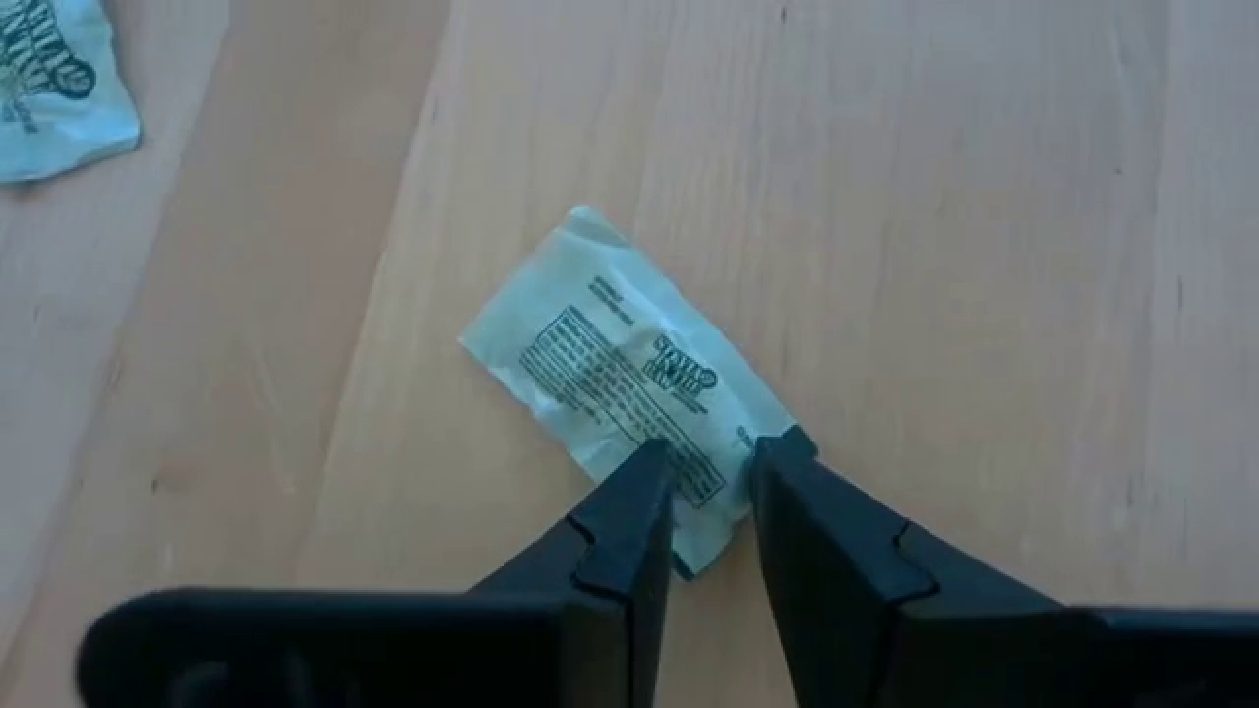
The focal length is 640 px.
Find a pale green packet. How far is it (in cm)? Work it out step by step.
Pixel: (612, 374)
Edges: (521, 265), (748, 502)
Size in pixels = √((748 − 521)² + (502 − 265)²) = 328 px
True size ≈ 5.4 cm
Depth = focal length × true size / size in pixels = 640 × 5.4 / 328 = 10.5 cm
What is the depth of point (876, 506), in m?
0.078
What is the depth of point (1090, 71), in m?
0.109
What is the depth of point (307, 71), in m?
0.118
